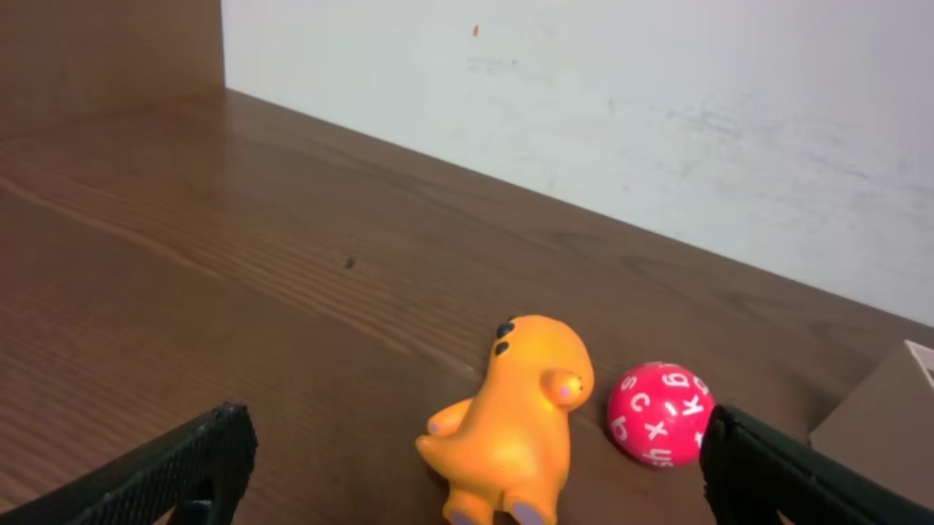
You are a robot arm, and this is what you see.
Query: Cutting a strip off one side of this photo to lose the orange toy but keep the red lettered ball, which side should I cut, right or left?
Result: left
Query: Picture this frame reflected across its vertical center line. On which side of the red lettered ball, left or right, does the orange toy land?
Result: right
